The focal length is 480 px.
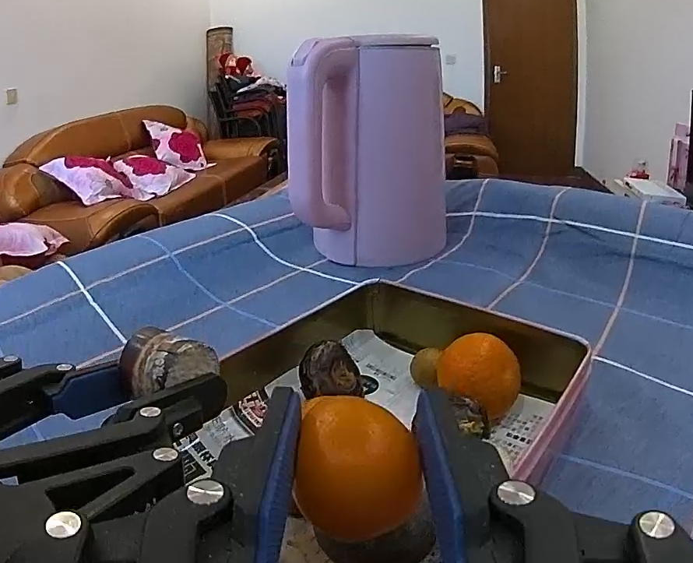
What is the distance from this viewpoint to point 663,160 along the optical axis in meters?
2.258

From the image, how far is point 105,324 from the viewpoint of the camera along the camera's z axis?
33.4cm

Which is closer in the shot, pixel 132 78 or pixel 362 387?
pixel 362 387

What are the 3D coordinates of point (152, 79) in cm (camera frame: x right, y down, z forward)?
(-155.0, -160.3, 333.9)

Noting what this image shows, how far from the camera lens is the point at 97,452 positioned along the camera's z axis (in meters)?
0.110

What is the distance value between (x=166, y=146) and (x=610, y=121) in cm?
319.2

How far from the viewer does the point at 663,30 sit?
6.608 ft

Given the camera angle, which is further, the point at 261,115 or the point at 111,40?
the point at 261,115

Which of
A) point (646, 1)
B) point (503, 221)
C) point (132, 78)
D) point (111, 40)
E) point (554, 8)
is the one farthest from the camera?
point (554, 8)

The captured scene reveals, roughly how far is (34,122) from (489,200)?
2812 mm

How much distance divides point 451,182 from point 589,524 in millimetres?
498

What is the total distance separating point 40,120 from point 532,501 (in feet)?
10.101

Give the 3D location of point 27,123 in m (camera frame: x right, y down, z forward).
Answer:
(-1.856, -0.910, 2.217)

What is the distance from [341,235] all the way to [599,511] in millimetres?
326

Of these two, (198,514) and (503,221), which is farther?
(503,221)

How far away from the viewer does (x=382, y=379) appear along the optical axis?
0.280 meters

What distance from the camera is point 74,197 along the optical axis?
80.66 inches

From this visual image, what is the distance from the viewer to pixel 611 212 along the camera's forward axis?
1.321ft

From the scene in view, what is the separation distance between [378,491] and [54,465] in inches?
3.26

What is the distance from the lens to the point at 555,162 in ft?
13.124

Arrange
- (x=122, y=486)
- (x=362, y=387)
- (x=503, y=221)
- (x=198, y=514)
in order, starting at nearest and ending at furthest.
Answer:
(x=198, y=514) → (x=122, y=486) → (x=362, y=387) → (x=503, y=221)

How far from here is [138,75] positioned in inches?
124.35

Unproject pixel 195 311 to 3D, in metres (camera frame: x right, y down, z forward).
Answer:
(-0.119, 0.024, 0.364)
